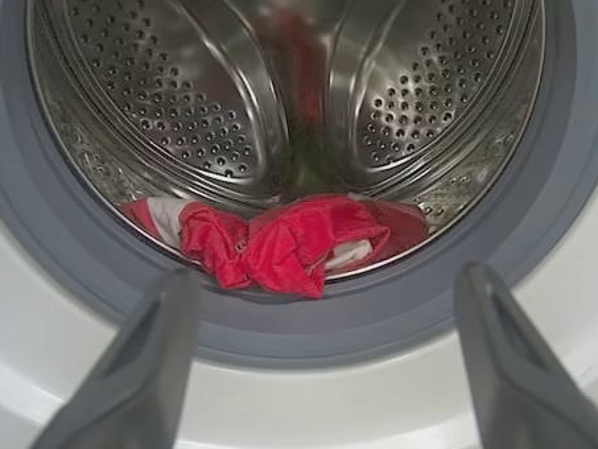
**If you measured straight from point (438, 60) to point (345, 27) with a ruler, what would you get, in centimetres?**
9.9

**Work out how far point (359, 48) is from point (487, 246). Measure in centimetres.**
32.1

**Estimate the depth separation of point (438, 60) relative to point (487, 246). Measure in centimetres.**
25.6

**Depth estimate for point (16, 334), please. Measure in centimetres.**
37.9

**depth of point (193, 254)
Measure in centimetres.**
44.2

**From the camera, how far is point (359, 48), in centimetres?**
62.7

